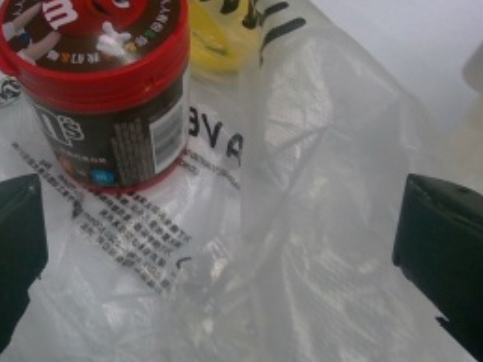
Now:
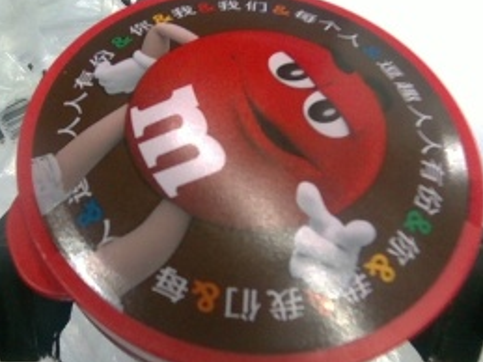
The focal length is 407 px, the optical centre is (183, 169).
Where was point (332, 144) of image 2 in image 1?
moved
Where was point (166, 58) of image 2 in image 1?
moved
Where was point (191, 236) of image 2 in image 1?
moved
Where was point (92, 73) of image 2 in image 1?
moved
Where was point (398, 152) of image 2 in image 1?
moved
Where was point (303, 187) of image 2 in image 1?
moved
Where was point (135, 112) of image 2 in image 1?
moved
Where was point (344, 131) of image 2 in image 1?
moved
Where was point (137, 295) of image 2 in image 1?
moved
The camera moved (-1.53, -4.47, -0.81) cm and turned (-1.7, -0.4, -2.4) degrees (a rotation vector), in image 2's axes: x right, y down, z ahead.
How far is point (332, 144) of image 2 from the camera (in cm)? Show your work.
Same point in image 1: it moved, so can't triangulate
Depth: about 4.9 cm
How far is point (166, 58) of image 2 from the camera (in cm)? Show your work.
Same point in image 1: it moved, so can't triangulate
Depth: about 5.6 cm
